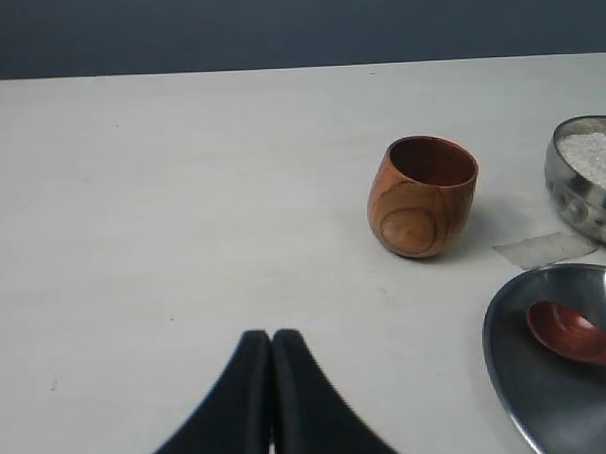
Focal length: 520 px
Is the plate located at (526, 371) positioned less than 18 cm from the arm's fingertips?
No
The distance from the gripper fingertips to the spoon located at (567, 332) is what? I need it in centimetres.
31.3 cm
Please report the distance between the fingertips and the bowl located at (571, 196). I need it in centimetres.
38.4 cm
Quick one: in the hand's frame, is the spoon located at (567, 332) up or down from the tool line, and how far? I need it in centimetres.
Down: 11.7 cm
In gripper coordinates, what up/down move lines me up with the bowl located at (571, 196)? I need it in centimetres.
Down: 4.8 cm
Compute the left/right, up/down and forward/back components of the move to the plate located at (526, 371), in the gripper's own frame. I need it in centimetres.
Right: 16.7 cm / down: 13.2 cm / forward: 18.6 cm
